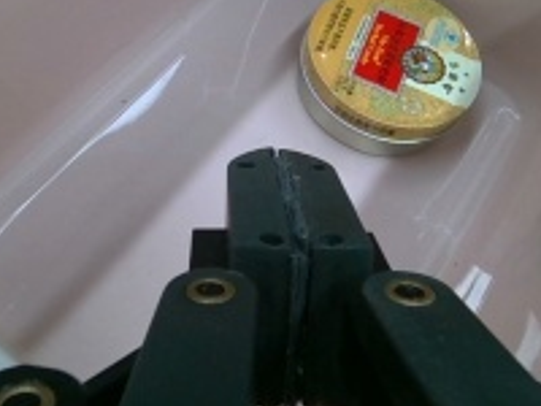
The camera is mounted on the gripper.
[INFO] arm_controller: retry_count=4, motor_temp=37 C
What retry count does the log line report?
4 retries

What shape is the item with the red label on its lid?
It is round, like a short, flat cylinder.

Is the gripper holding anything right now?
No, its jaws are closed together with nothing visible between them.

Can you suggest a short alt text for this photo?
Black gripper near a yellow-lidded tin

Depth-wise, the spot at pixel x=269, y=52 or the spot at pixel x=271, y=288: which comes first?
The closer one is the spot at pixel x=271, y=288.

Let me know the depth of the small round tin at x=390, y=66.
Roughly 22.2 centimetres.

